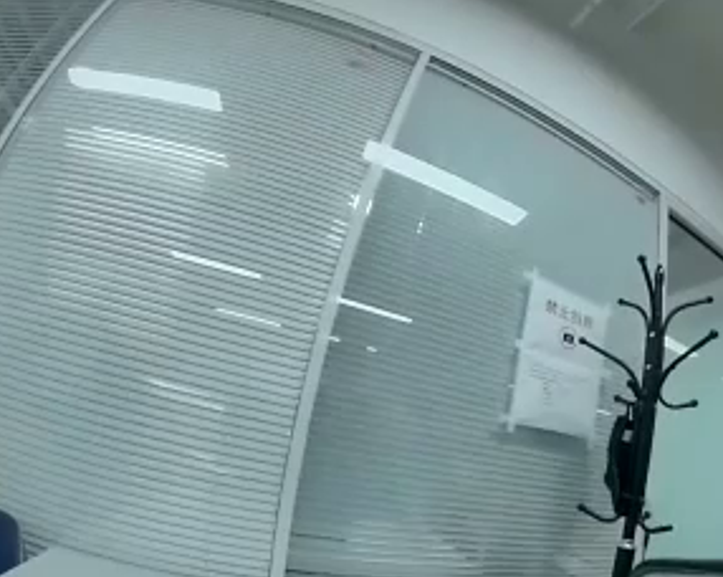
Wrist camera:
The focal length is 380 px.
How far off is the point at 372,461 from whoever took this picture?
86.4 centimetres
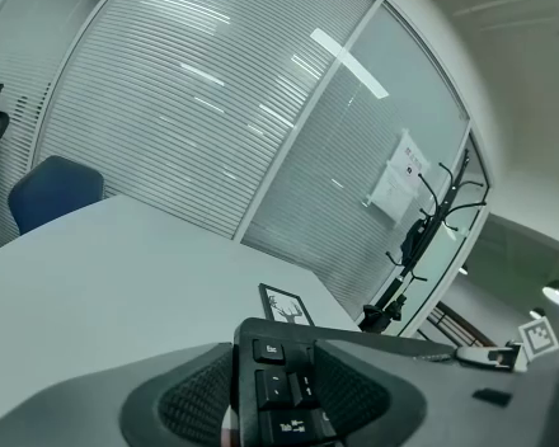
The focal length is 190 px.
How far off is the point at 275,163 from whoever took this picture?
79.6 centimetres
